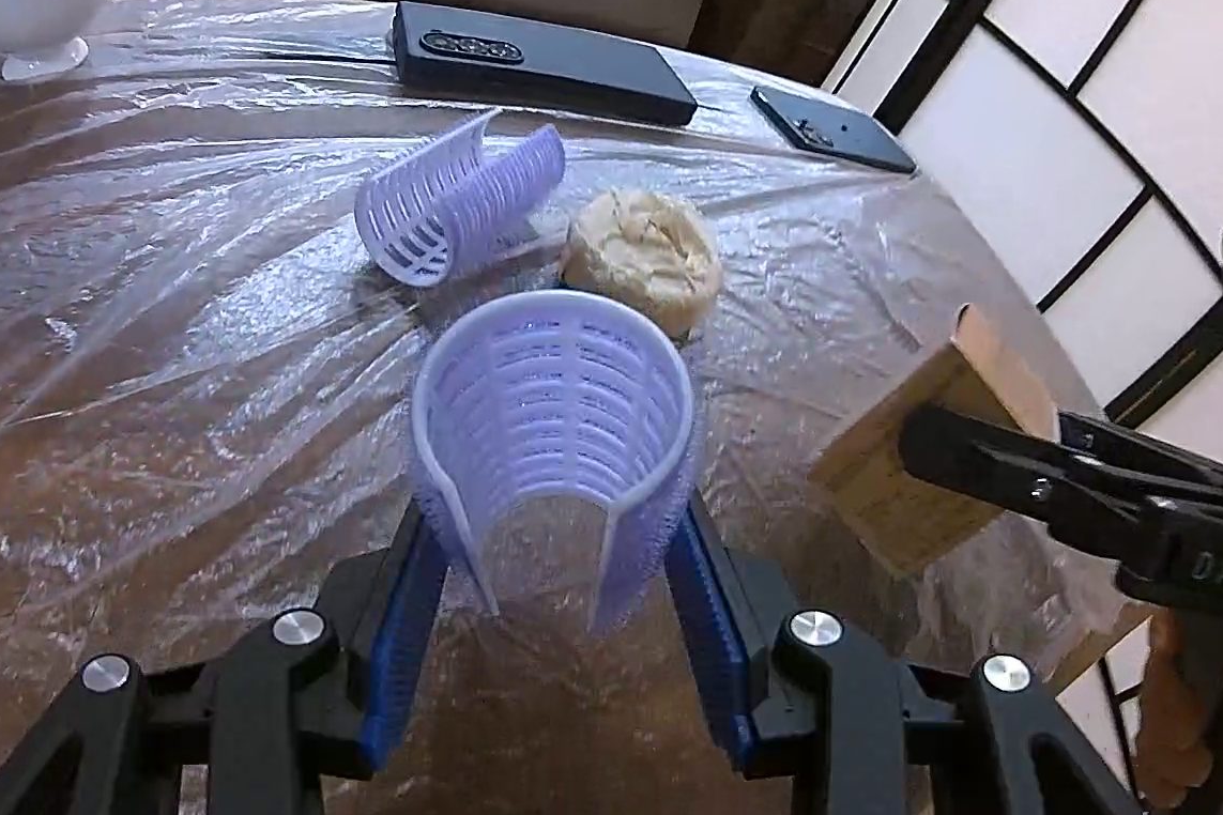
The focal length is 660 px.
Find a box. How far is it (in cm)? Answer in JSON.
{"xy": [901, 513], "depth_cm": 16.4}
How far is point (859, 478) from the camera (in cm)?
17.0
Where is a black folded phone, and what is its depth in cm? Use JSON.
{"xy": [549, 65], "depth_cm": 29.3}
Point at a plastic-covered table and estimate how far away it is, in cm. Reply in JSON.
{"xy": [25, 317], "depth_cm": 14.4}
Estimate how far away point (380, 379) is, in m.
0.175
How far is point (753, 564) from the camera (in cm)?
9.3
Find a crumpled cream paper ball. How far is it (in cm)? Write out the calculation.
Pixel: (645, 258)
Endpoints: (576, 216), (718, 293)
Apparent size = sqrt((718 - 576)^2 + (293 - 216)^2) = 162 px
Actual size: about 5.3 cm
Distance from the camera = focal length * actual size / apparent size = 660 * 5.3 / 162 = 21.6 cm
